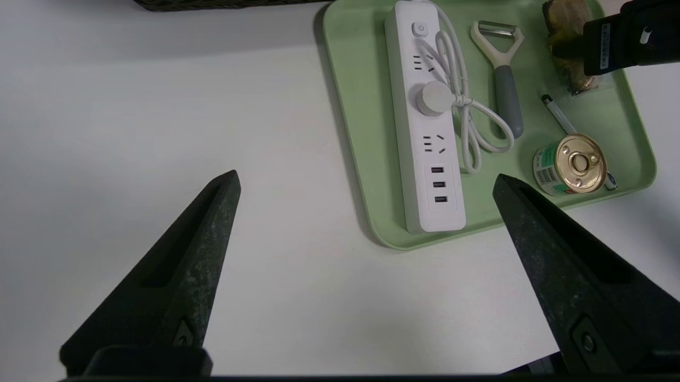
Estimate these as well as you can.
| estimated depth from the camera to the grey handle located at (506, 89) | 37.5 centimetres |
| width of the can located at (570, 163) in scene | 7.3 centimetres |
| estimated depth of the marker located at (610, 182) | 39.8 centimetres |
